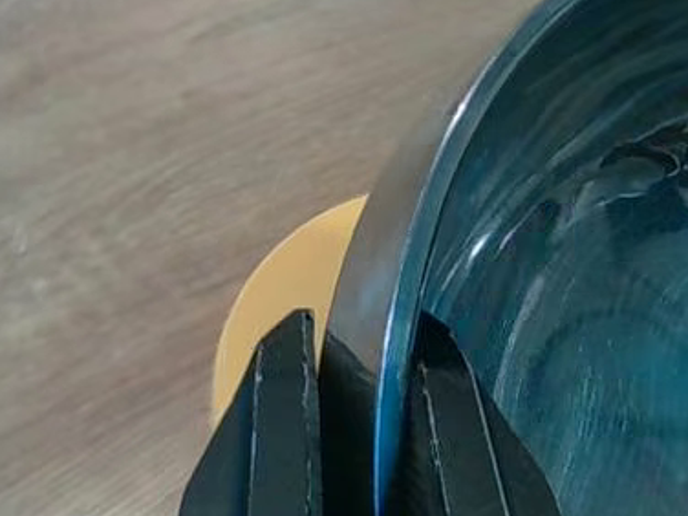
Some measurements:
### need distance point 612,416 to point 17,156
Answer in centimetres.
It comes to 25.7cm.

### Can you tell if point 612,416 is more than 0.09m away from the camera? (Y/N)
Y

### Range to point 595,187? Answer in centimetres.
Roughly 14.6cm.

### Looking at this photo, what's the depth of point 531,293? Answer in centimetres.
Somewhere near 13.9cm.

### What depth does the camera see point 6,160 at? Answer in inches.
Around 11.8in.

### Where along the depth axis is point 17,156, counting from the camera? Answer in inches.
Roughly 12.0in from the viewpoint.

